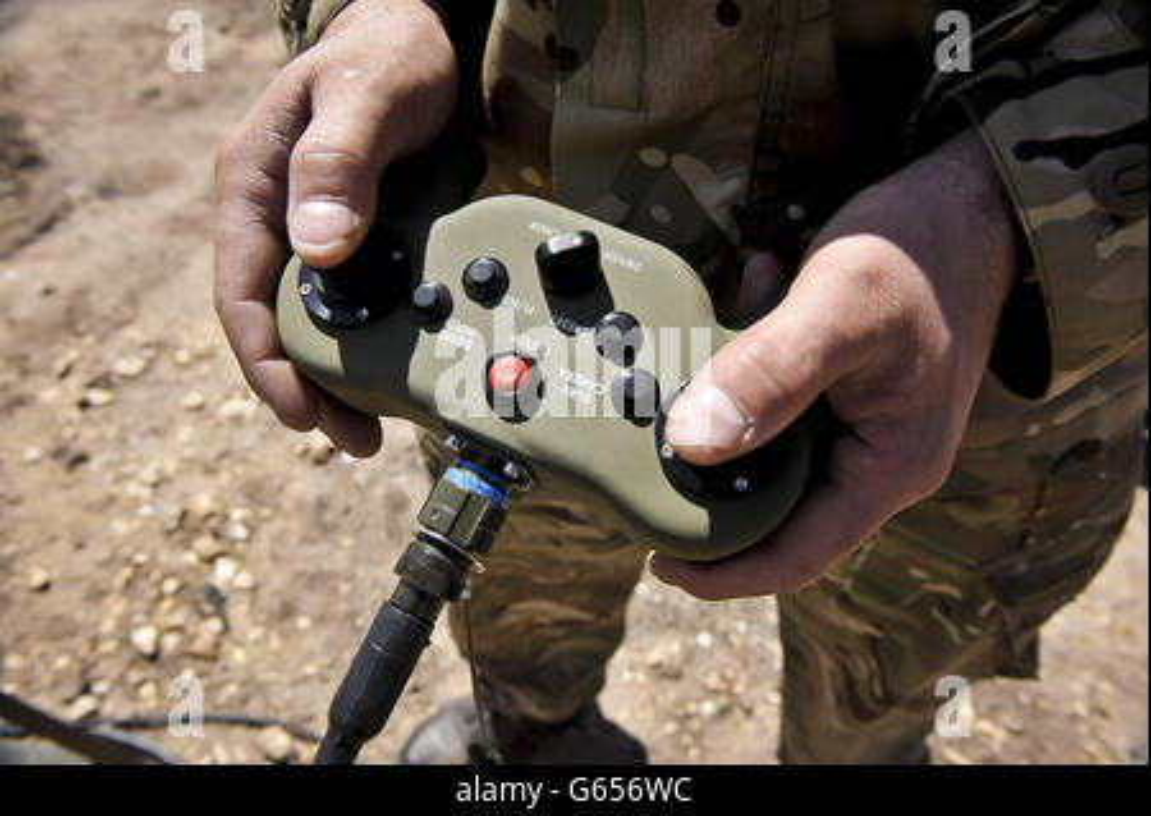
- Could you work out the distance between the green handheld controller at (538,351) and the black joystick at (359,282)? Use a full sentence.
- As the crow flies, the green handheld controller at (538,351) to the black joystick at (359,282) is 5 cm.
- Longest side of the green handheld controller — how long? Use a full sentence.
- Tip to tip, the green handheld controller measures about 16 cm.
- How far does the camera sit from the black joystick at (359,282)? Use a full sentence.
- From the viewpoint of this photo, the black joystick at (359,282) is 33 cm away.
